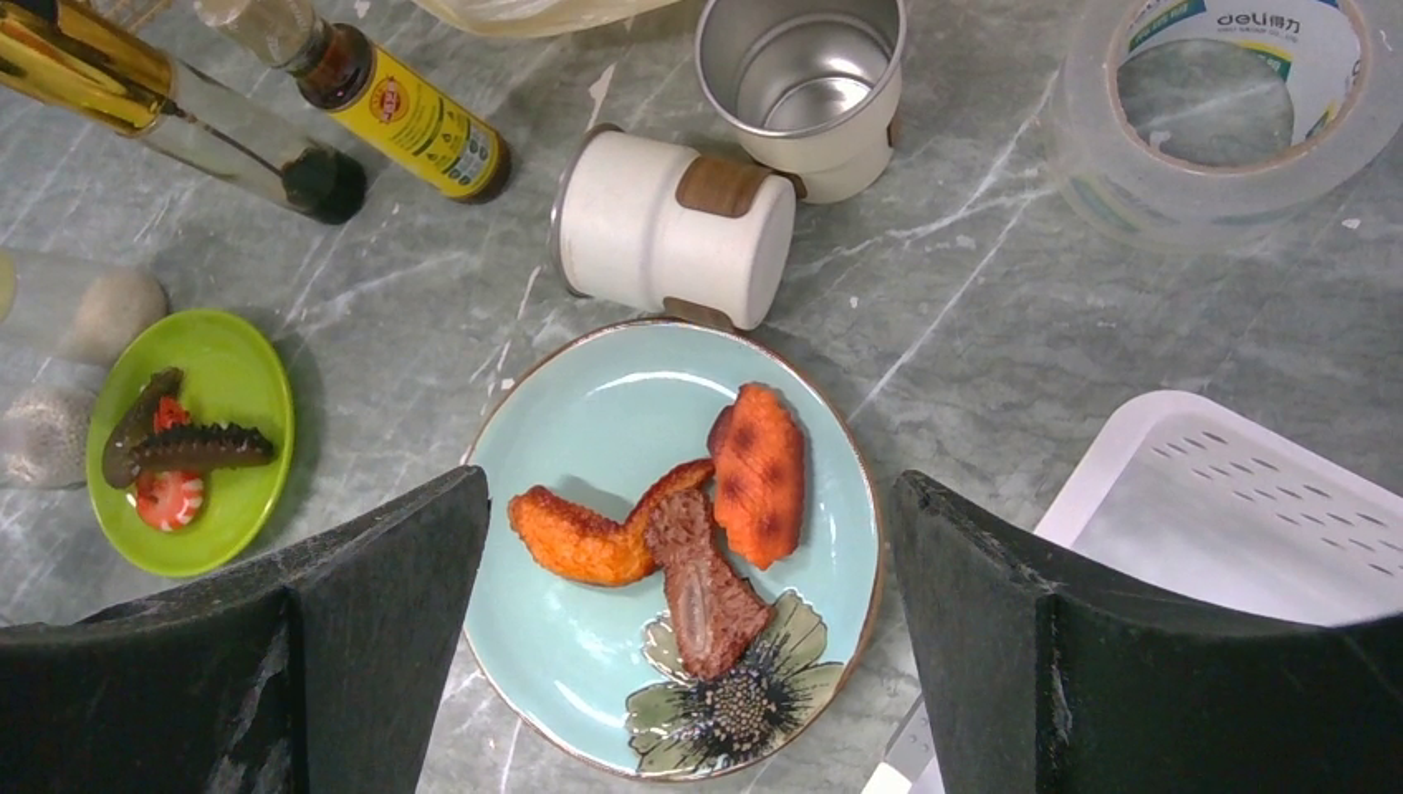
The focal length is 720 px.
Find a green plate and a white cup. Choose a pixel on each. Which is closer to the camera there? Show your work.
Green plate: at (235, 389), depth ≈ 41.3 cm
White cup: at (669, 215), depth ≈ 28.0 cm
Compare the depths: 28.0 < 41.3
Closer: white cup
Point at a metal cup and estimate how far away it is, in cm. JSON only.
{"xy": [796, 57], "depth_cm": 31.2}
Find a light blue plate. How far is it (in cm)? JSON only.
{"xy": [601, 420], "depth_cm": 34.0}
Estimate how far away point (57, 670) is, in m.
0.053
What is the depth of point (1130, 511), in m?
0.282
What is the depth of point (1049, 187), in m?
0.308
